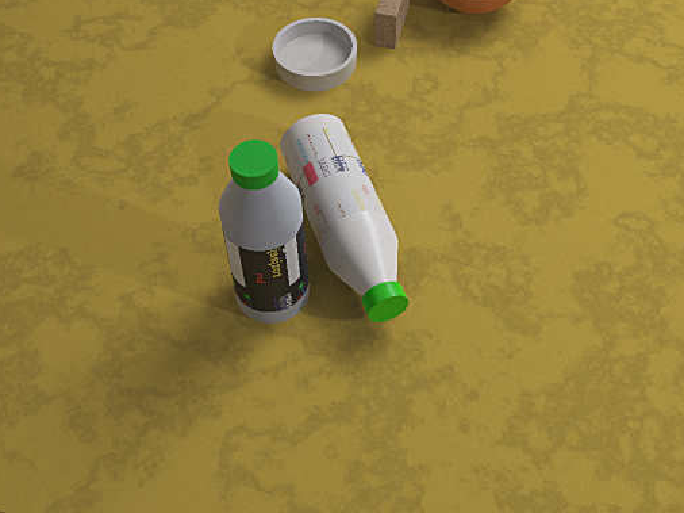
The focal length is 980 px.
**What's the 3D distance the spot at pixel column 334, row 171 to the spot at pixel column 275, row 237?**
0.11 metres

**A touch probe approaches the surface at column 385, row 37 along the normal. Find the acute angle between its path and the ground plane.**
0°

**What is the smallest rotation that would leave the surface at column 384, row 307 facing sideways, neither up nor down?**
1°

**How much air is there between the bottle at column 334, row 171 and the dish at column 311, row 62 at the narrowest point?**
0.07 metres

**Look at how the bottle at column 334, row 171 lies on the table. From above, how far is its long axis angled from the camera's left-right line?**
71°

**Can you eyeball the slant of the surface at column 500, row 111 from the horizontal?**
0°

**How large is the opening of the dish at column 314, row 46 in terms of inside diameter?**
0.07 metres

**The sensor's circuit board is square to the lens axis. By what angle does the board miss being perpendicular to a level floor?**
55°

